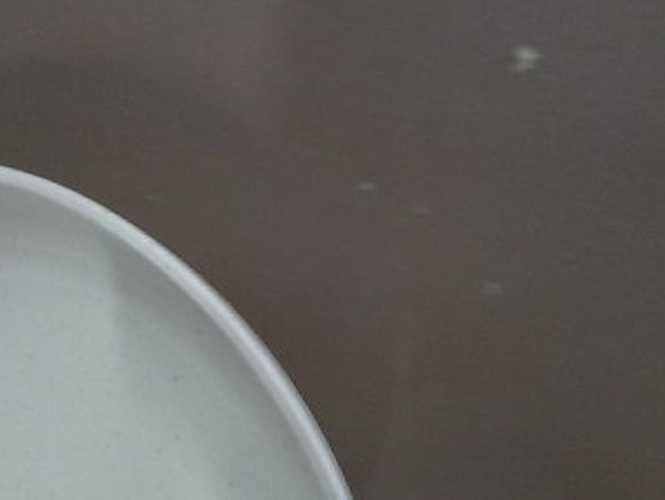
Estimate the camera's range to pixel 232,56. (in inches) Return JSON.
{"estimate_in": 7.5}
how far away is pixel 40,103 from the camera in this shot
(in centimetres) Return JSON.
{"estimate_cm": 20.3}
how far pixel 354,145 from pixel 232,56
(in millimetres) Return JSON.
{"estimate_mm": 36}
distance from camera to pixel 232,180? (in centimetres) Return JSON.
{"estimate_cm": 19.5}
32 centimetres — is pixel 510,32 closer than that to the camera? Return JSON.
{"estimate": true}
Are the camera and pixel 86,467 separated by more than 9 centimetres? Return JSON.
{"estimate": true}
